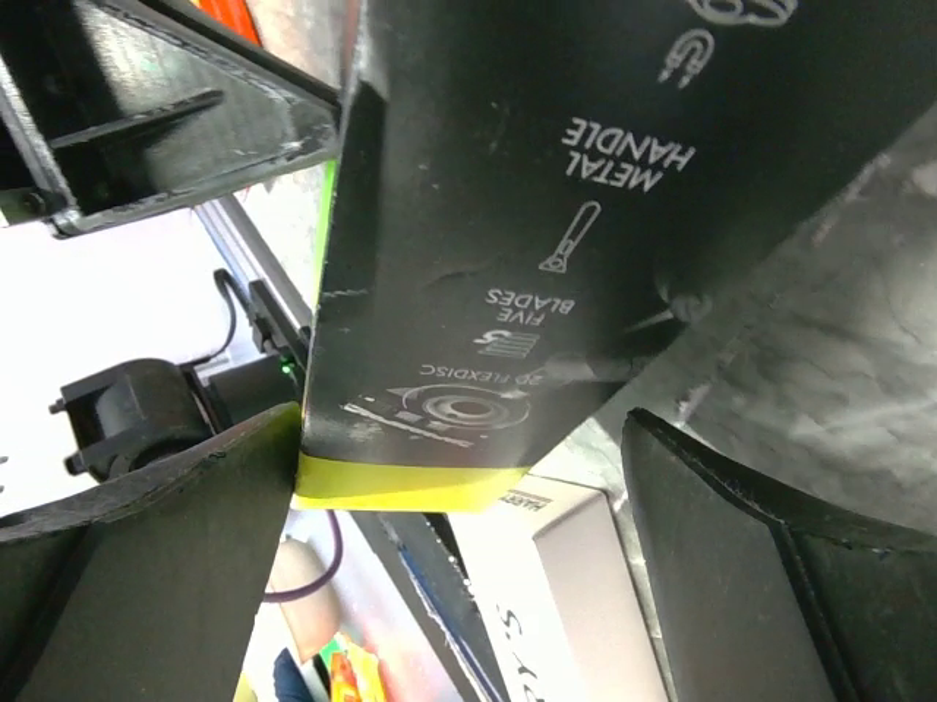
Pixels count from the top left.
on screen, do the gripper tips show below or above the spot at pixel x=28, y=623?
above
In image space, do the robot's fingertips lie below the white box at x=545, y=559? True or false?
false
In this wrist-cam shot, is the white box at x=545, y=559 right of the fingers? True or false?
true
